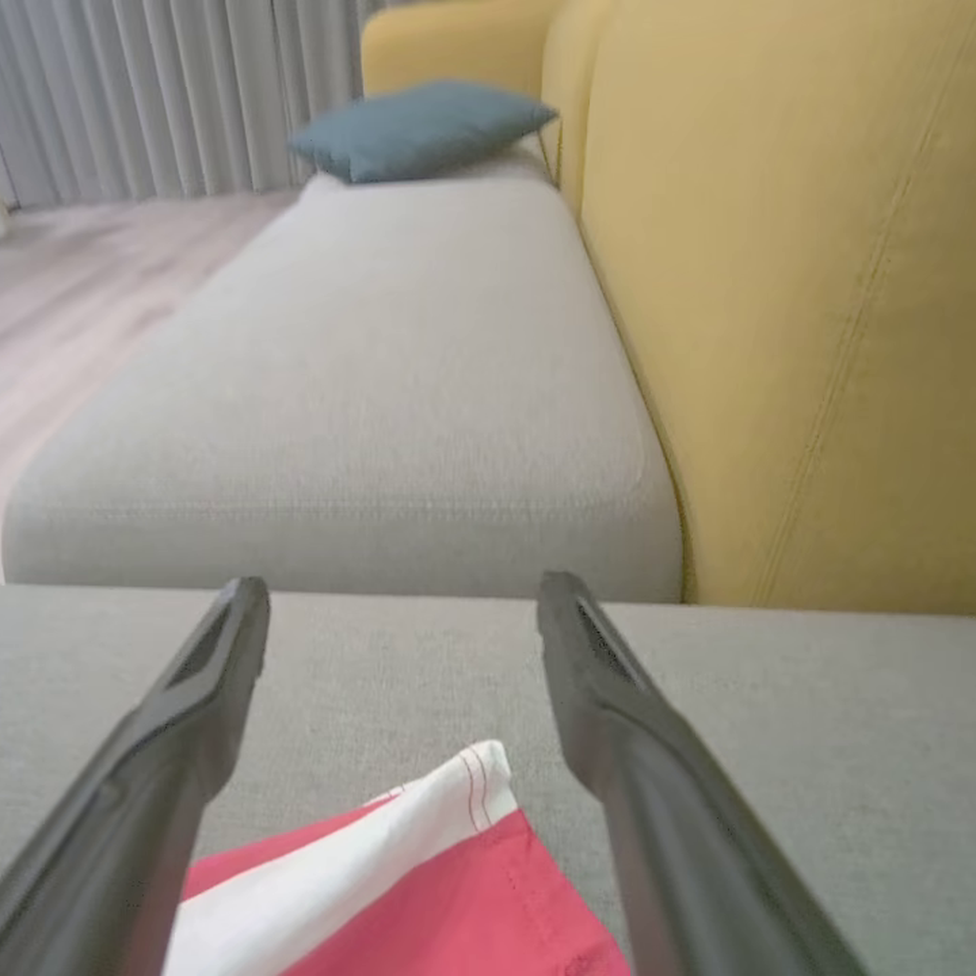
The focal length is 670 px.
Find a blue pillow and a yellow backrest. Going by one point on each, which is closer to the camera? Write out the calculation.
Blue pillow: pixel (412, 133), depth ≈ 135.2 cm
Yellow backrest: pixel (918, 221), depth ≈ 29.2 cm
Depths: 29.2 < 135.2
Closer to the camera: yellow backrest
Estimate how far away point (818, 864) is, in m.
0.218
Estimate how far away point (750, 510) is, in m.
0.430
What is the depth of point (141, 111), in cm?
319.3
